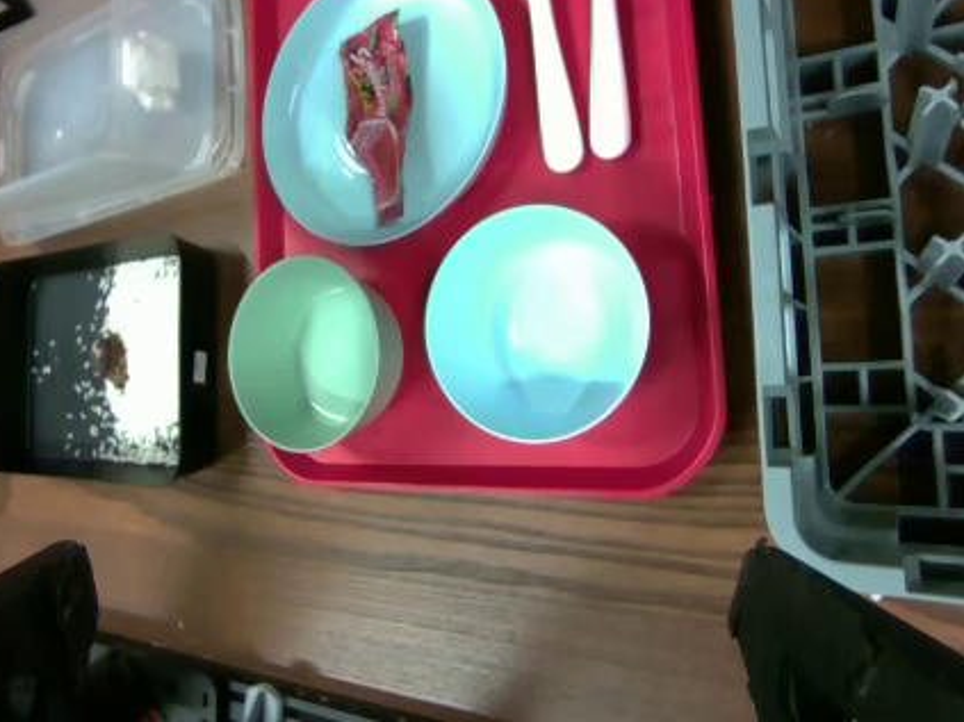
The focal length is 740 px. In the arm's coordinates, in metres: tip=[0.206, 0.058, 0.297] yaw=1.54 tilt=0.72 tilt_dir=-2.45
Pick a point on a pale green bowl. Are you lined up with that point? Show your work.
Pale green bowl: pixel (317, 333)
Spot straight below the gripper: (736, 432)
Offset right in the image ≈ -0.259 m
Offset up in the image ≈ 0.056 m
Image right, in the arm's axes = (cos(yaw), sin(yaw)) = (cos(1.54), sin(1.54)) = (0.031, 1.000)
Image up, in the arm's axes = (-sin(yaw), cos(yaw)) = (-1.000, 0.031)
Move = offset right × image right + offset up × image up = -0.259 × (0.031, 1.000) + 0.056 × (-1.000, 0.031) = (-0.064, -0.257) m
New position = tip + move = (0.206, 0.058) + (-0.064, -0.257) = (0.142, -0.199) m
Length of the move = √((-0.064)² + (-0.257)²) = 0.265 m
Lined up (within 0.02 m)? 0.265 ≥ 0.02, so no
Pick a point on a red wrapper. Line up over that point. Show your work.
Red wrapper: pixel (372, 51)
Spot straight below the gripper: (736, 432)
Offset right in the image ≈ -0.207 m
Offset up in the image ≈ 0.236 m
Image right, in the arm's axes = (cos(yaw), sin(yaw)) = (cos(1.54), sin(1.54)) = (0.031, 1.000)
Image up, in the arm's axes = (-sin(yaw), cos(yaw)) = (-1.000, 0.031)
Move = offset right × image right + offset up × image up = -0.207 × (0.031, 1.000) + 0.236 × (-1.000, 0.031) = (-0.242, -0.200) m
New position = tip + move = (0.206, 0.058) + (-0.242, -0.200) = (-0.036, -0.142) m
Length of the move = √((-0.242)² + (-0.200)²) = 0.314 m
Lined up already (within 0.02 m)? 0.314 ≥ 0.02, so no
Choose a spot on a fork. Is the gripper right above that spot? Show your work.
Fork: pixel (607, 99)
Spot straight below the gripper: (736, 432)
Offset right in the image ≈ -0.056 m
Offset up in the image ≈ 0.175 m
Image right, in the arm's axes = (cos(yaw), sin(yaw)) = (cos(1.54), sin(1.54)) = (0.031, 1.000)
Image up, in the arm's axes = (-sin(yaw), cos(yaw)) = (-1.000, 0.031)
Move = offset right × image right + offset up × image up = -0.056 × (0.031, 1.000) + 0.175 × (-1.000, 0.031) = (-0.177, -0.051) m
New position = tip + move = (0.206, 0.058) + (-0.177, -0.051) = (0.029, 0.007) m
Length of the move = √((-0.177)² + (-0.051)²) = 0.184 m
Lined up (within 0.02 m)? 0.184 ≥ 0.02, so no
